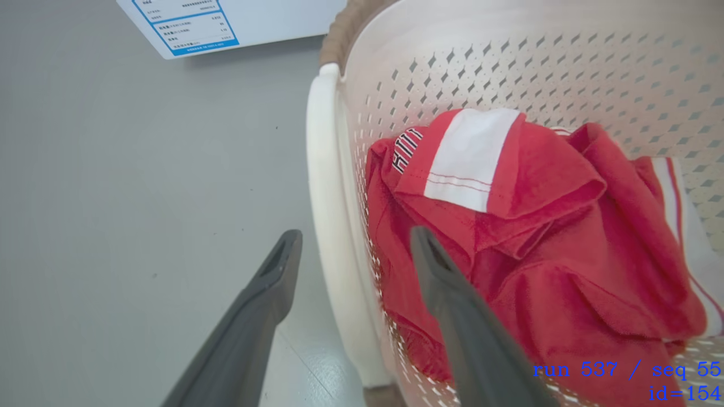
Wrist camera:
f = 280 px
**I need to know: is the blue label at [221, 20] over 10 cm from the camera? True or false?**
true

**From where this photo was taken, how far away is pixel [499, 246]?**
approximately 14.4 cm

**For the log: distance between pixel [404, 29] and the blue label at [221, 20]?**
approximately 18.8 cm

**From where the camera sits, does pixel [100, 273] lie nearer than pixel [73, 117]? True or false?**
true

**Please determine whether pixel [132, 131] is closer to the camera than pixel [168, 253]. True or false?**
false

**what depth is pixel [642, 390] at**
approximately 11.3 cm

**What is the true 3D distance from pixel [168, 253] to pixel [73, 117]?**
approximately 19.5 cm

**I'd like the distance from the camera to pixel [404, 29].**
approximately 13.5 cm

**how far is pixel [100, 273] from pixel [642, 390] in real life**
approximately 35.9 cm

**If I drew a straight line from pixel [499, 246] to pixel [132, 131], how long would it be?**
approximately 32.8 cm

